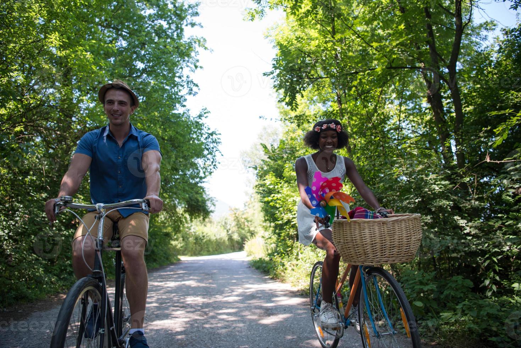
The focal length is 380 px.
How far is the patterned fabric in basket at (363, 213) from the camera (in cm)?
330.3
